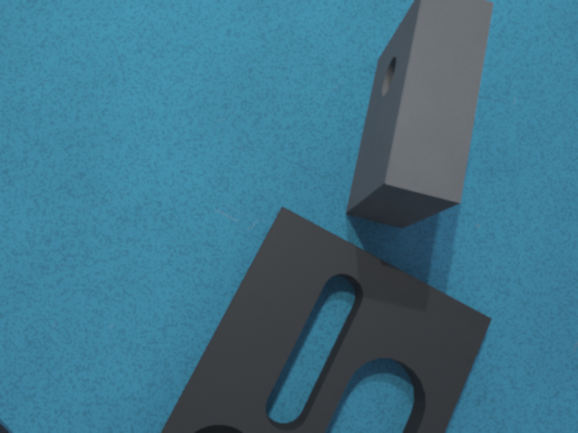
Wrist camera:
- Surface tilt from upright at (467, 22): 90 deg
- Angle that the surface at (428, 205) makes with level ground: 90 deg
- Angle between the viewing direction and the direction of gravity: 12 deg
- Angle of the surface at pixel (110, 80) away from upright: 90 deg
